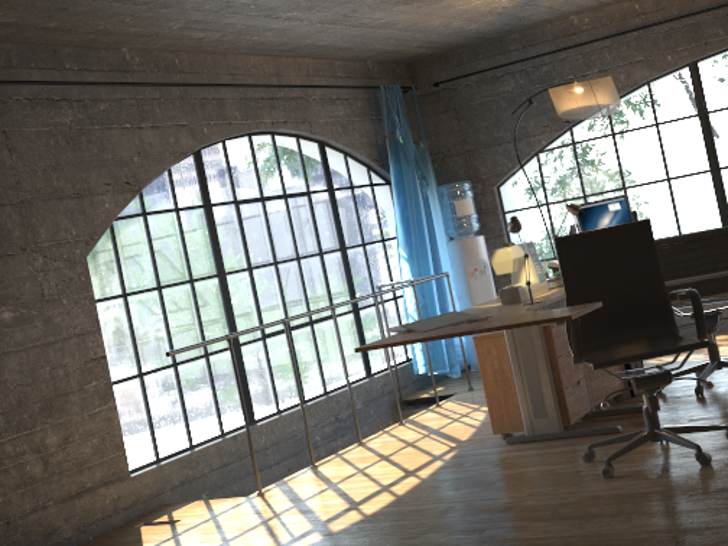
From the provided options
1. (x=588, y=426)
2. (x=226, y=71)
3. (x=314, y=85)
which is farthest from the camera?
(x=314, y=85)

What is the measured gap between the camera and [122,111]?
7.04 meters

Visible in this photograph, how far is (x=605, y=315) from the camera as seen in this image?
19.2ft

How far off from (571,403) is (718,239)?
1267 millimetres

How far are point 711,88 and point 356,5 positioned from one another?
58.1ft

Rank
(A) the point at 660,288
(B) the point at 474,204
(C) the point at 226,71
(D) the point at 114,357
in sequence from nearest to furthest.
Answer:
(A) the point at 660,288 → (C) the point at 226,71 → (B) the point at 474,204 → (D) the point at 114,357

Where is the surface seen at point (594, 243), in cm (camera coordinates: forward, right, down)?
(580, 103, -14)

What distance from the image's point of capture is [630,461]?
5646mm

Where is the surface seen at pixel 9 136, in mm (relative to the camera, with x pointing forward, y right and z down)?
(6228, -1762, -678)

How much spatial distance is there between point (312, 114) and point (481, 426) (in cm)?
272

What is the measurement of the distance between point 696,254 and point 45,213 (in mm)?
3475

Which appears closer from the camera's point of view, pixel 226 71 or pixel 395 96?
pixel 226 71

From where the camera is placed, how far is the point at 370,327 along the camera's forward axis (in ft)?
119

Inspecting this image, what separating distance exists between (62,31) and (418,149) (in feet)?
13.4

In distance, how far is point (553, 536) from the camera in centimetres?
464

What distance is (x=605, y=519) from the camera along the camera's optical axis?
4.74 meters

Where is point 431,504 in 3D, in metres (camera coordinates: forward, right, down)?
(5.56, 0.29, 1.00)

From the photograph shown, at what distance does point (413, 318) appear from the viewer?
9503mm

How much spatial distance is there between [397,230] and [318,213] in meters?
29.3

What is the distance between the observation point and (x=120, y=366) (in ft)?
121

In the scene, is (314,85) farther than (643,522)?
Yes

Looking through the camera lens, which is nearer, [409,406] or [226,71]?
[226,71]

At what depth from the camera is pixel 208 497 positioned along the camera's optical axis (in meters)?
7.16
